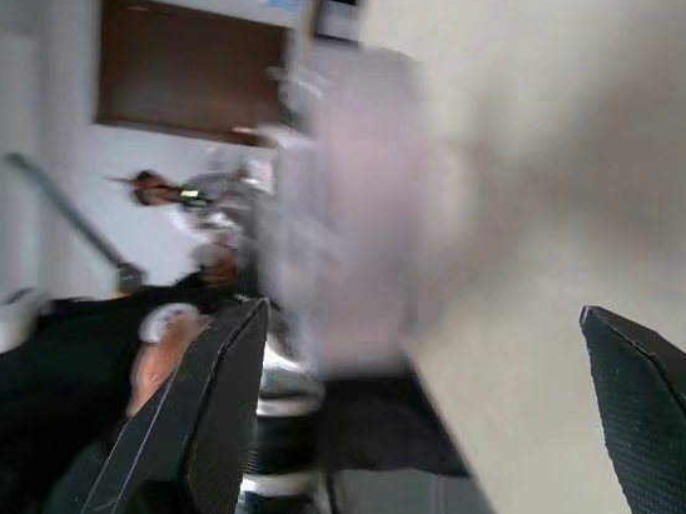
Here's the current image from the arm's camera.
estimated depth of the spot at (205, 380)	3 inches
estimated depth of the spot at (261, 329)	4 inches
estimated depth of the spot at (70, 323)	32 inches
